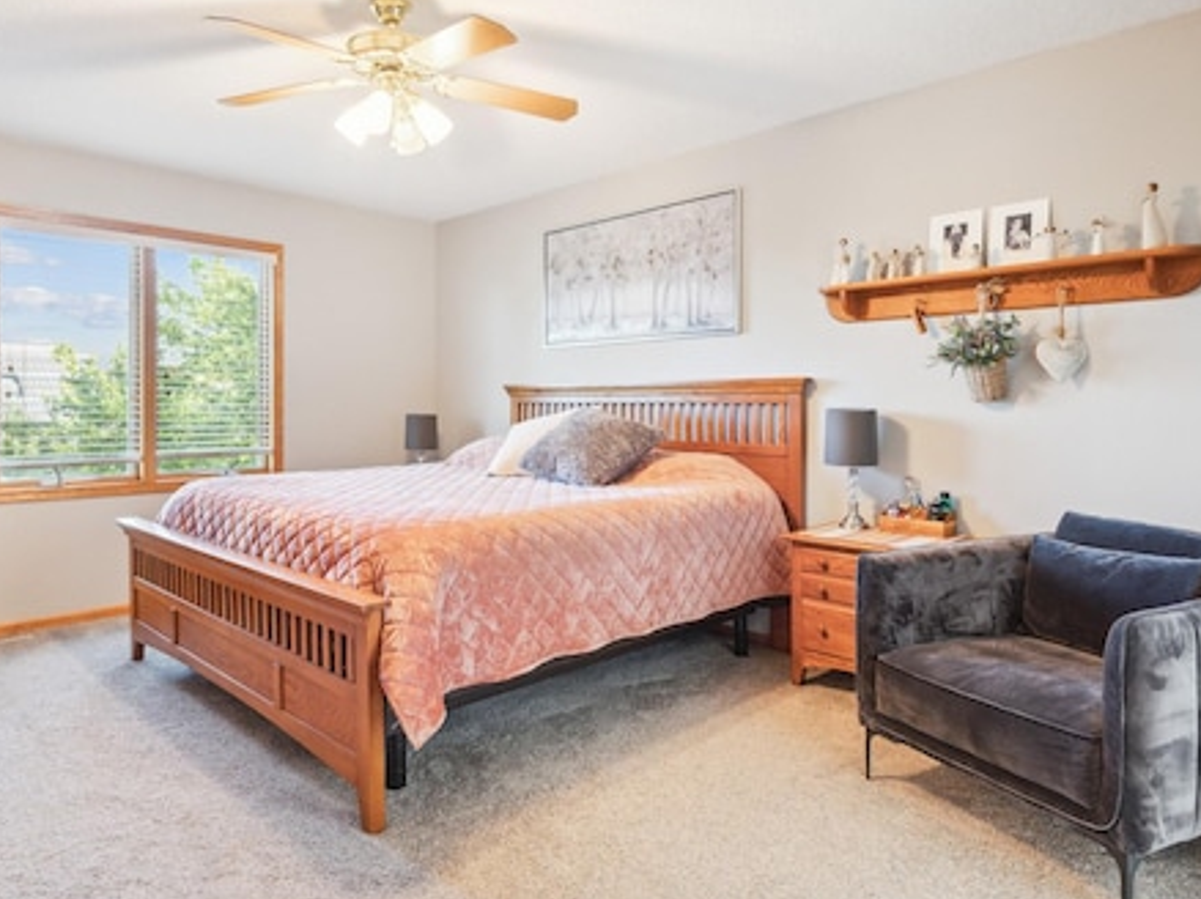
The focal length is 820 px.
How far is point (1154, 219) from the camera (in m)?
2.779
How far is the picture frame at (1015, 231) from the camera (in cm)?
319.3
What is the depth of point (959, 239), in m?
3.357
